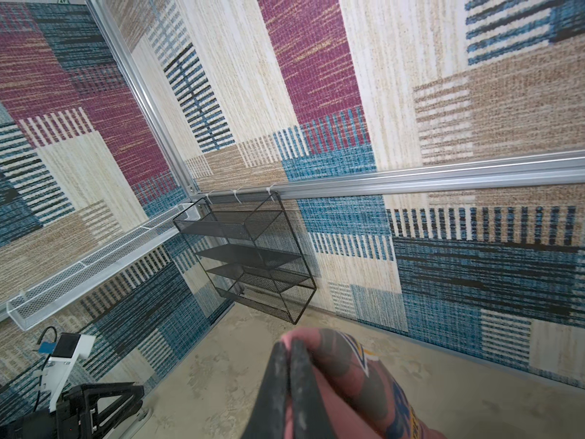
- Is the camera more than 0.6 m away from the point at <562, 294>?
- no
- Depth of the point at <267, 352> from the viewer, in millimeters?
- 687 mm
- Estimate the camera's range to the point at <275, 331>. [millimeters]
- 740 mm
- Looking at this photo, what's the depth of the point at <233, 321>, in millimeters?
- 838 mm
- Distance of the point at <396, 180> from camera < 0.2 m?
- no
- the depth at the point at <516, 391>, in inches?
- 17.4 in
